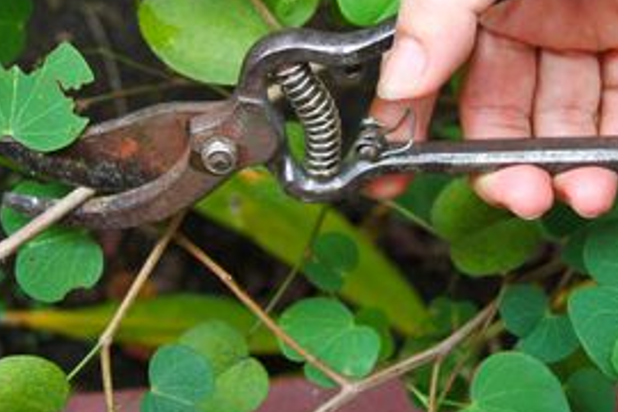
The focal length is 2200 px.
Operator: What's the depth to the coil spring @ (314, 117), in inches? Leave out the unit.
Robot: 24.6
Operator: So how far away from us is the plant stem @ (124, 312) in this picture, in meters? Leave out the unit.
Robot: 0.663
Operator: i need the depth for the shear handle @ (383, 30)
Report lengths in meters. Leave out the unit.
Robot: 0.623
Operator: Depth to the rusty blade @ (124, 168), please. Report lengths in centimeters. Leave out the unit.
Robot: 65.8
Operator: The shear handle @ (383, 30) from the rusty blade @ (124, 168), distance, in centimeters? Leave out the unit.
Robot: 9.3
